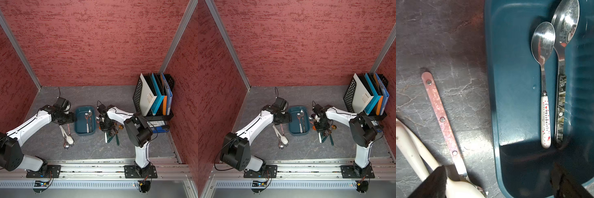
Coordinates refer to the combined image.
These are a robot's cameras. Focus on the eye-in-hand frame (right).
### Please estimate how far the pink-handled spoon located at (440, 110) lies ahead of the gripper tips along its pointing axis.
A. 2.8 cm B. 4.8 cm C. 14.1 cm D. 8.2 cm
D.

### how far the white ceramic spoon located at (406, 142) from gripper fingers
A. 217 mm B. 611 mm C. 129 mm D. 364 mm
C.

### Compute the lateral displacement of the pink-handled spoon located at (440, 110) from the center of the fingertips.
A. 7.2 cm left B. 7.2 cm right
A.

